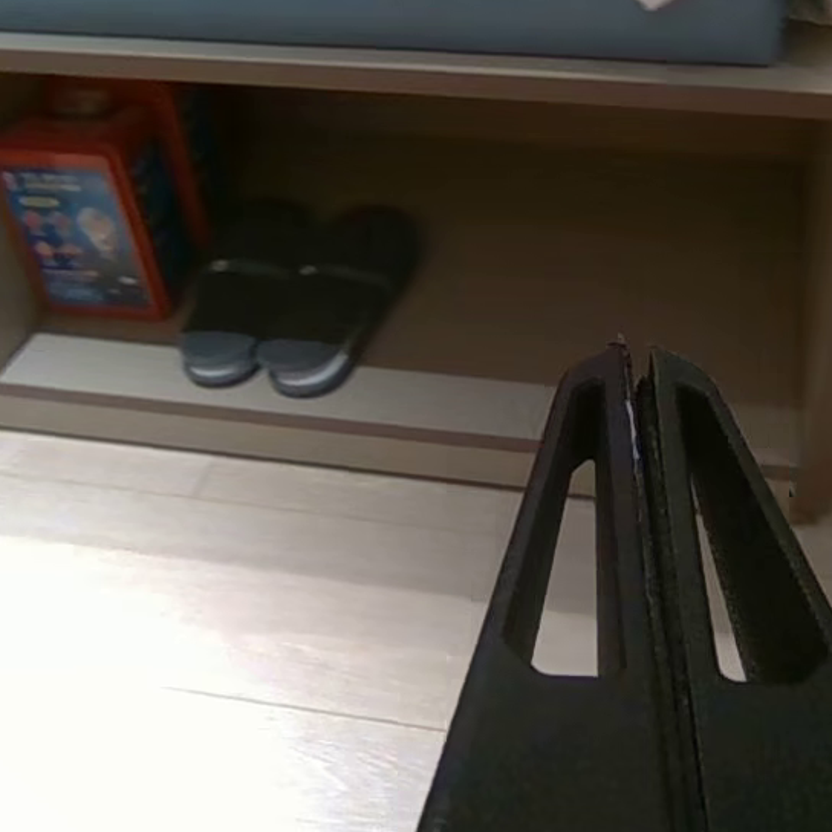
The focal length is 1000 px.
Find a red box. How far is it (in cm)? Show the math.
Location: (86, 187)
Endpoints: (61, 118), (131, 317)
Size in the image = sqrt((131 - 61)^2 + (317 - 118)^2) = 211 px
Physical size: about 20.1 cm
Depth = focal length * physical size / size in the image = 1000 * 20.1 / 211 = 95.3 cm
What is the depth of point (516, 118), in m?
1.23
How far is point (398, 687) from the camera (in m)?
0.82
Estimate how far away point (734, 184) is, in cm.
118.2
